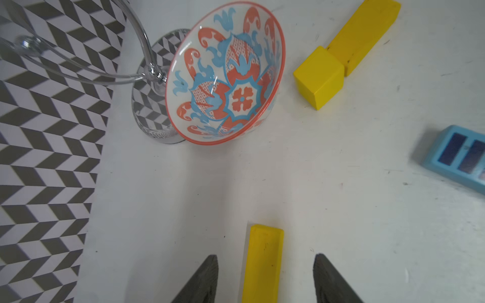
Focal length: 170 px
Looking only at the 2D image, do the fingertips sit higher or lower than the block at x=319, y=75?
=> lower
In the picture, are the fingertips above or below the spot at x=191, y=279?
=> above
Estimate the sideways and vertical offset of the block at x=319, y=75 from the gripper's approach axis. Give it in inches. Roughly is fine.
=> right 2 inches, up 3 inches
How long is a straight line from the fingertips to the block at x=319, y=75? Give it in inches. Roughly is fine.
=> 6 inches
